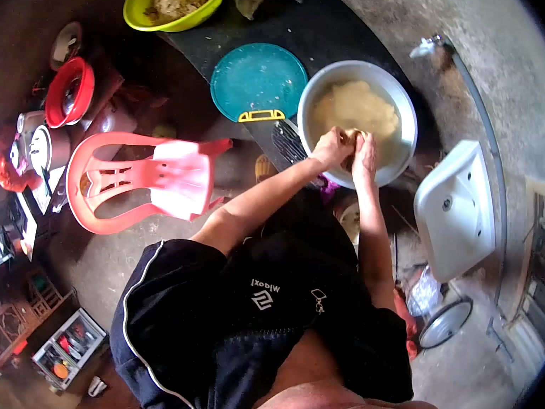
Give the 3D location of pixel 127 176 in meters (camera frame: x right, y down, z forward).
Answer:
(-0.690, -0.133, 0.866)

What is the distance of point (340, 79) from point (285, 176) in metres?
0.37

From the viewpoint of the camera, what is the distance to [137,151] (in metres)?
1.28

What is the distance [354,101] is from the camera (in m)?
0.57

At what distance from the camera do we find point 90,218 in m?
0.67

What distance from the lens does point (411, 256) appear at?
4.755ft

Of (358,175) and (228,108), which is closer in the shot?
(358,175)

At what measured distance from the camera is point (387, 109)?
0.57 m

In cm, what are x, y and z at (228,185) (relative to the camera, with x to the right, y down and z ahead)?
(-29.7, -12.7, 144.8)

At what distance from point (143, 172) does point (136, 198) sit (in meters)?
0.70

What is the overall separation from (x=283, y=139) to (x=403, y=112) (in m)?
0.40

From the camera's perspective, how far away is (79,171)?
61.2 centimetres

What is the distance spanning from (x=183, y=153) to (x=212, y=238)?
2.496 feet

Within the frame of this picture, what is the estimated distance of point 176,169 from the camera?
97.7 centimetres

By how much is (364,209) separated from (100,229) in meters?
0.98

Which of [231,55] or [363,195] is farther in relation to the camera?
[231,55]

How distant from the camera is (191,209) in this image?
3.285ft

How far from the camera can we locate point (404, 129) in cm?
56.2

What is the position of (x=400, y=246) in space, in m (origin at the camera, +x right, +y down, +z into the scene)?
(1.065, 0.346, 1.551)

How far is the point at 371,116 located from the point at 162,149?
0.91 meters
